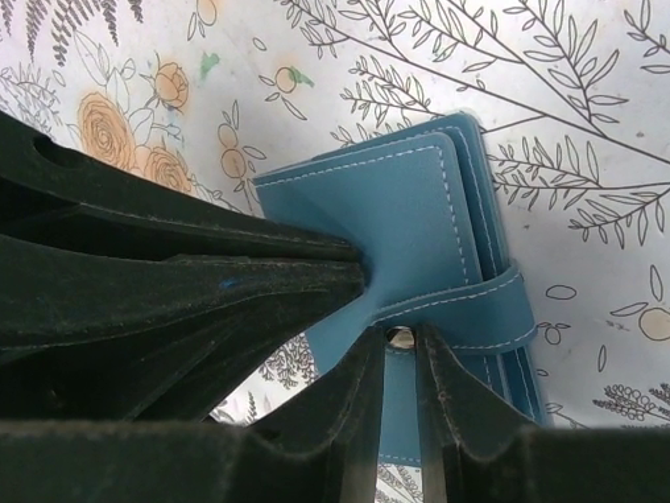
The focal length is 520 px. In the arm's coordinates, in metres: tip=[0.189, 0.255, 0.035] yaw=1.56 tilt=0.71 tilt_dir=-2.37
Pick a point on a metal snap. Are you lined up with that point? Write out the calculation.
Metal snap: pixel (401, 337)
Spot straight below the gripper: (405, 333)
Error right in the image ≈ -0.002 m
Error up in the image ≈ -0.002 m
Image right, in the arm's axes = (cos(yaw), sin(yaw)) = (cos(1.56), sin(1.56)) = (0.011, 1.000)
Image up, in the arm's axes = (-sin(yaw), cos(yaw)) = (-1.000, 0.011)
Move = error right × image right + error up × image up = -0.002 × (0.011, 1.000) + (-0.002) × (-1.000, 0.011) = (0.002, -0.002) m
Goal = tip + move = (0.189, 0.255) + (0.002, -0.002) = (0.191, 0.253) m
Length of the move = √(0.002² + (-0.002)²) = 0.003 m
Lined up (within 0.02 m)? 0.003 < 0.02, so yes
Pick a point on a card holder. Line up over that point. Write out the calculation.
Card holder: pixel (412, 203)
Spot straight below the gripper: (405, 333)
Error right in the image ≈ 0.000 m
Error up in the image ≈ 0.038 m
Image right, in the arm's axes = (cos(yaw), sin(yaw)) = (cos(1.56), sin(1.56)) = (0.011, 1.000)
Image up, in the arm's axes = (-sin(yaw), cos(yaw)) = (-1.000, 0.011)
Move = error right × image right + error up × image up = 0.000 × (0.011, 1.000) + 0.038 × (-1.000, 0.011) = (-0.038, 0.000) m
Goal = tip + move = (0.189, 0.255) + (-0.038, 0.000) = (0.151, 0.255) m
Length of the move = √((-0.038)² + 0.000²) = 0.038 m
Lined up before moving (within 0.02 m)? 0.038 ≥ 0.02, so no
